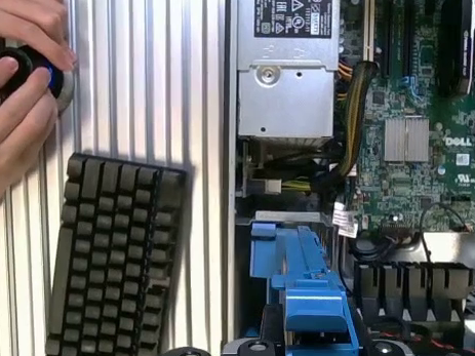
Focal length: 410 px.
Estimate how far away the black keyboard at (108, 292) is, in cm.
43.2
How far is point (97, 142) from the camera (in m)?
0.45
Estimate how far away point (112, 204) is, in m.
0.41
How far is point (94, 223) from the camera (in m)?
0.42
